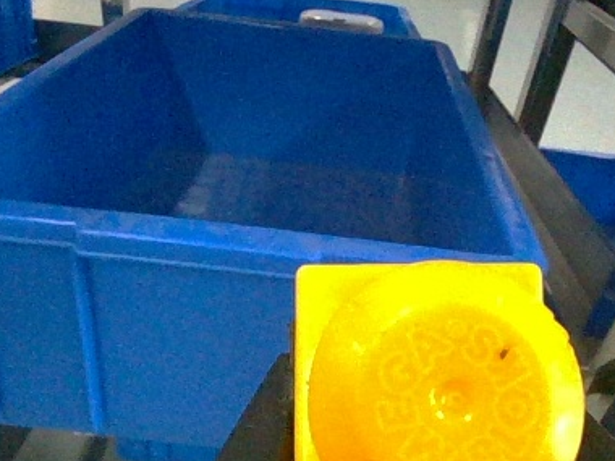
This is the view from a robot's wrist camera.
* **the blue bin at (201, 178) to the point at (306, 329) depth separation:** 0.682m
* **the point at (227, 194) to the point at (59, 256) depth separation:** 0.394m
* **the point at (139, 199) to the yellow brick at (434, 432) depth separation:** 0.647m
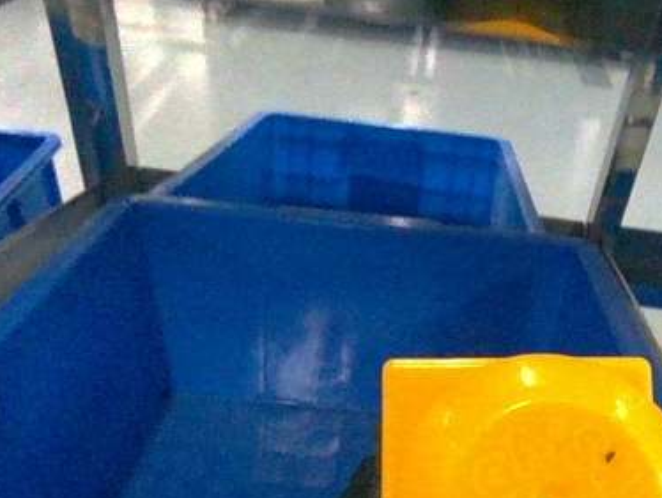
* **the point at (154, 477) to the point at (491, 445) depth separation:** 0.463m
* **the point at (324, 300) to the point at (569, 472) depth separation:** 0.508m
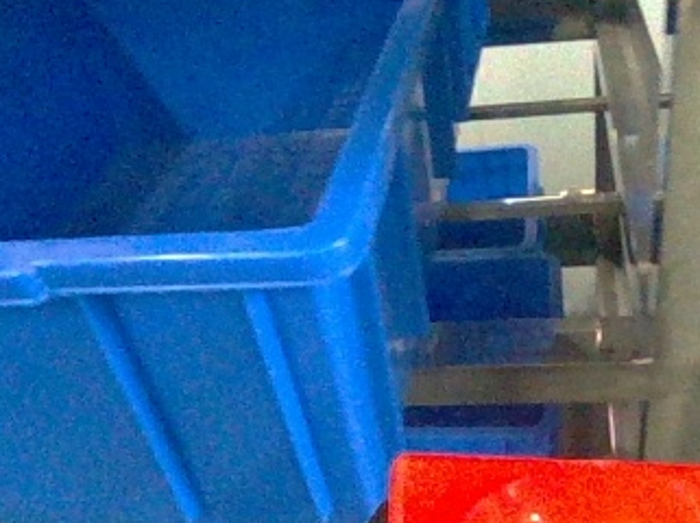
* **the point at (288, 188) to the point at (147, 397) depth separation:** 0.362m
* **the point at (145, 345) to the point at (650, 482) depth separation:** 0.284m
